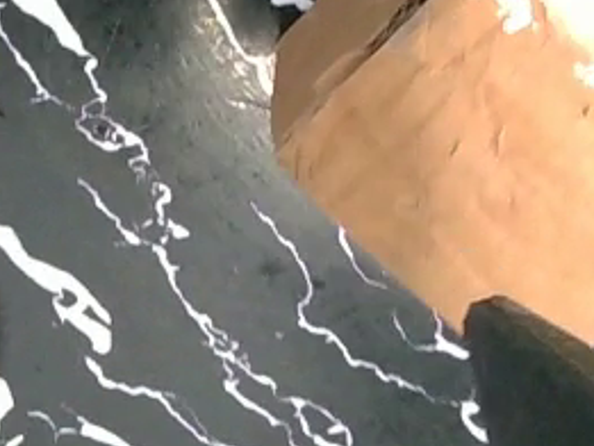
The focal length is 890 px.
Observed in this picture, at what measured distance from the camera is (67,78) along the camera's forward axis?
0.760 ft

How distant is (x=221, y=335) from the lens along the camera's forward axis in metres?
0.269

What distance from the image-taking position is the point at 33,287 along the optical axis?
26.3 cm

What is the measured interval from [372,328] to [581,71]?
0.131m

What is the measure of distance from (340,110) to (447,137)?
0.020 metres

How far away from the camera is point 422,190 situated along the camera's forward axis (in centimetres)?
16.4

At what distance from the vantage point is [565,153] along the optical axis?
0.159 meters

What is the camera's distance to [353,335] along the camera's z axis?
0.879ft

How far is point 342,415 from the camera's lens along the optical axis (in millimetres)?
283

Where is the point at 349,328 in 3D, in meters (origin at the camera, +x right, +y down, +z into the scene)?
(0.015, 0.031, 0.267)

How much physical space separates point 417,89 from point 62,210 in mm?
132

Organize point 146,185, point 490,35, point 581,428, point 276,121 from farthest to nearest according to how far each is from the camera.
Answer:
point 146,185 → point 276,121 → point 490,35 → point 581,428

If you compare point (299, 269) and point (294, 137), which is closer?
point (294, 137)

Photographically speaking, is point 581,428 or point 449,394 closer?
point 581,428

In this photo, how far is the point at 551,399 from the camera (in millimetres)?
113

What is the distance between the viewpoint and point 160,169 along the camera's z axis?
244 mm

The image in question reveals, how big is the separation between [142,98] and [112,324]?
7.4 centimetres

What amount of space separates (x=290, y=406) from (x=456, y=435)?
5.3cm

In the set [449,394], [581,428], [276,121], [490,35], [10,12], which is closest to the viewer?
[581,428]

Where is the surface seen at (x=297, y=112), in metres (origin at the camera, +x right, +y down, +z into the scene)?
(0.000, -0.020, 0.164)

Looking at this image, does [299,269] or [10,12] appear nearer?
[10,12]

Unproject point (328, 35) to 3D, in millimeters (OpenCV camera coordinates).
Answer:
(6, -39, 184)

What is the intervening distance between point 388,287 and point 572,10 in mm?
127
